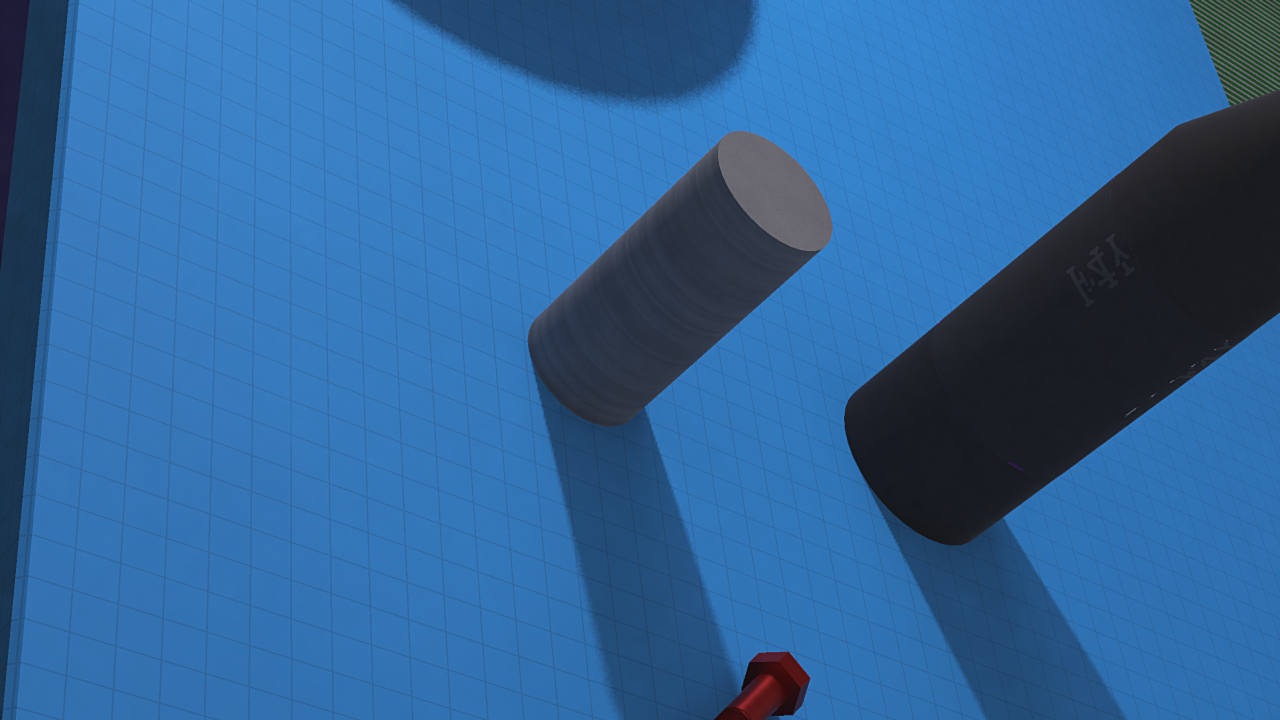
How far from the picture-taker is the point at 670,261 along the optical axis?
59.9 cm

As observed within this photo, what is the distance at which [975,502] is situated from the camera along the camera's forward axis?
696mm

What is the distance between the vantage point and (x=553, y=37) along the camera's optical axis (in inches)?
29.10

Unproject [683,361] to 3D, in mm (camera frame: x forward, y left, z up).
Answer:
(620, -12, 0)

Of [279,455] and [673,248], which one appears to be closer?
[279,455]

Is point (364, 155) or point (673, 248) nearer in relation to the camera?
point (673, 248)

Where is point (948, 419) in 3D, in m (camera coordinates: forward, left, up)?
(0.684, -0.092, -0.018)

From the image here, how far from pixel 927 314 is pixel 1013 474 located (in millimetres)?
115

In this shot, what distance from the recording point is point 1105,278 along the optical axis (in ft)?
2.12

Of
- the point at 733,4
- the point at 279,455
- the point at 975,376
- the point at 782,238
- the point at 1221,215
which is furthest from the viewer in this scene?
the point at 733,4

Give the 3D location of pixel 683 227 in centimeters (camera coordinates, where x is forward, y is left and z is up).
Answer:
(59.5, -1.1, 3.4)

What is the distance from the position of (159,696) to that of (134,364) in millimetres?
89

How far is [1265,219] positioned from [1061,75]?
0.37 meters

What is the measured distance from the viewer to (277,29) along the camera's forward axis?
64.7 cm

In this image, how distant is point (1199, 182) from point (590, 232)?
179 mm

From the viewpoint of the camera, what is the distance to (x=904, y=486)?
2.291 feet

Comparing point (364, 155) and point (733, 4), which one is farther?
point (733, 4)

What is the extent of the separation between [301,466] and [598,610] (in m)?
0.09

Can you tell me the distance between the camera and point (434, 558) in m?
0.56

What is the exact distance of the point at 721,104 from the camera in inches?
30.86

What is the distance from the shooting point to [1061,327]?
2.158 feet

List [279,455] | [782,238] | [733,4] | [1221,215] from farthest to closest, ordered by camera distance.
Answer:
[733,4] → [1221,215] → [782,238] → [279,455]

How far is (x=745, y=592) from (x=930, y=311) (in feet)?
0.63
